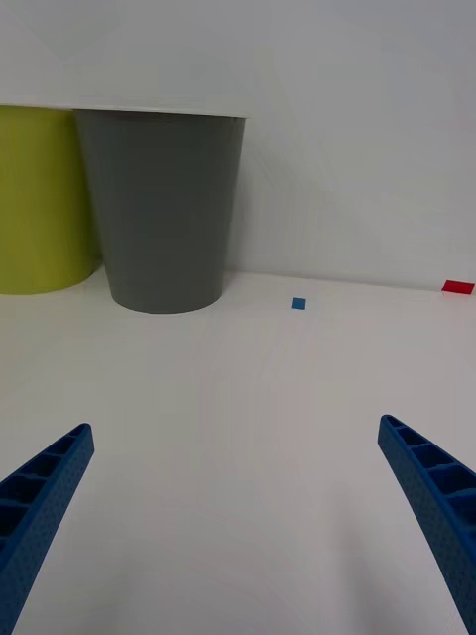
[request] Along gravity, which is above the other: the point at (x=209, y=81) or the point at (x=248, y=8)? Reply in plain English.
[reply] The point at (x=248, y=8) is higher.
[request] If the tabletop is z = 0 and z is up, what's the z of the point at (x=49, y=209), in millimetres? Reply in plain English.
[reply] It's 113 mm up.
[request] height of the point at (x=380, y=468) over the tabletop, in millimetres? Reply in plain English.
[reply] Its height is 0 mm.
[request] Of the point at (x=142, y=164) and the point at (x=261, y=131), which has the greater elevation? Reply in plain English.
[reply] It's the point at (x=261, y=131).
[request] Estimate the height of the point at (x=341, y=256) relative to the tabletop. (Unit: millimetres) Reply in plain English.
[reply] Its height is 42 mm.
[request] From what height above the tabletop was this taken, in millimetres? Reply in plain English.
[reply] The camera is at 218 mm.
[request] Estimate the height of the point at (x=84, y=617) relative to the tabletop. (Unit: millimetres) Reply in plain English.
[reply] It's 0 mm up.
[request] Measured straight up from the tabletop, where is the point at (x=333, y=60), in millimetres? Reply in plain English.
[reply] It's 301 mm up.
